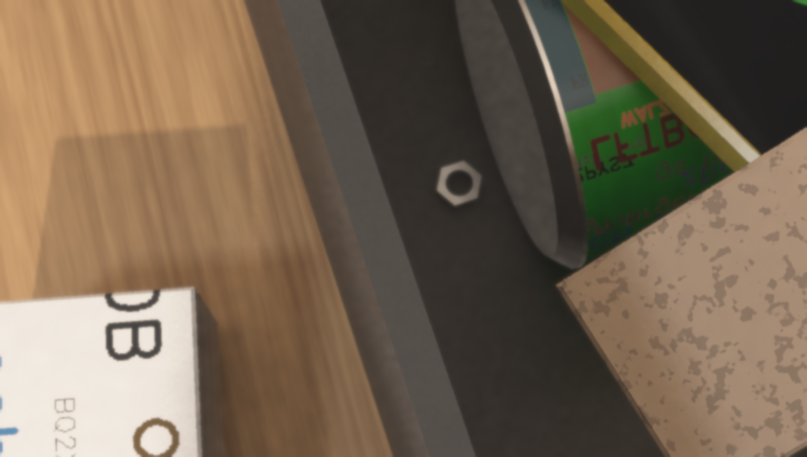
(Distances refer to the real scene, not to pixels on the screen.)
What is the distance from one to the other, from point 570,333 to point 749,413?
0.122m

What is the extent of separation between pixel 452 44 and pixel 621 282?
148 millimetres

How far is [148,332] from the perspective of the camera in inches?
12.06

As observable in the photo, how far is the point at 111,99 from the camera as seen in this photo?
36.2cm

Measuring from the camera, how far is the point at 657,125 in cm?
28.6

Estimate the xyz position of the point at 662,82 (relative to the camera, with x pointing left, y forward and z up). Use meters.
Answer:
(-0.048, 0.274, 0.027)

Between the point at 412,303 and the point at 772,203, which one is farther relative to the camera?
the point at 772,203

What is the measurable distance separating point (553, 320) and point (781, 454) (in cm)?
12.5

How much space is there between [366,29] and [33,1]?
0.084 m

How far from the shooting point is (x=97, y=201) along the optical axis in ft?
1.167

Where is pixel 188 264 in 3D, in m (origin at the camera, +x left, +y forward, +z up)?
(0.051, 0.352, -0.009)

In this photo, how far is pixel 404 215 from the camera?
0.351 meters

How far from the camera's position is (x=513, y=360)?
0.343 meters

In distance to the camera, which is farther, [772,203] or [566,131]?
[566,131]

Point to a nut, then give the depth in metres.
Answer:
(459, 171), 0.351 metres

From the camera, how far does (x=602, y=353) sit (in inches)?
8.93

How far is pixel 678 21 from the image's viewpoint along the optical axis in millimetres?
278

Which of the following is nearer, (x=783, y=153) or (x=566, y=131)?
(x=783, y=153)
